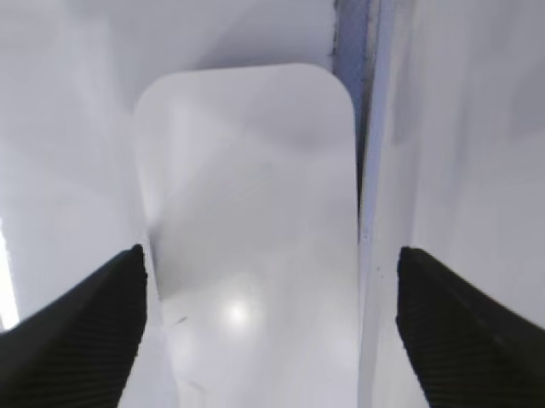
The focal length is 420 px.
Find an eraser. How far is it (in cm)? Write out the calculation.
Location: (248, 213)
Edges: (152, 241), (356, 234)
Size in the image = sqrt((356 - 152)**2 + (241 - 234)**2) = 204 px
True size ~ 6.2 cm
Depth = focal length * true size / size in the image = 420 * 6.2 / 204 = 12.8 cm
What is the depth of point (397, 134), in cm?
14.9
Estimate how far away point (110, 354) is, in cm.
9.2
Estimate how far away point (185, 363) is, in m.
0.139
